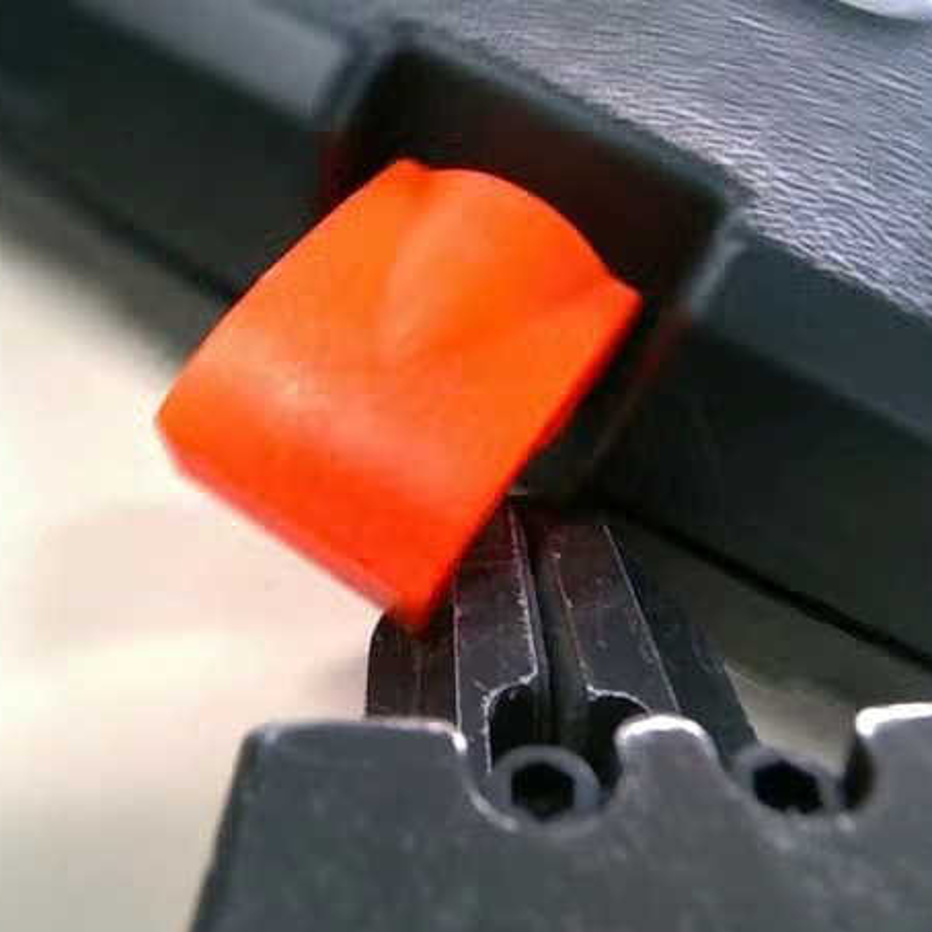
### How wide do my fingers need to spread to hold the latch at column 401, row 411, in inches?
It's about 1.1 inches across.

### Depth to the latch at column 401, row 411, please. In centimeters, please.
The depth is 6.9 centimeters.

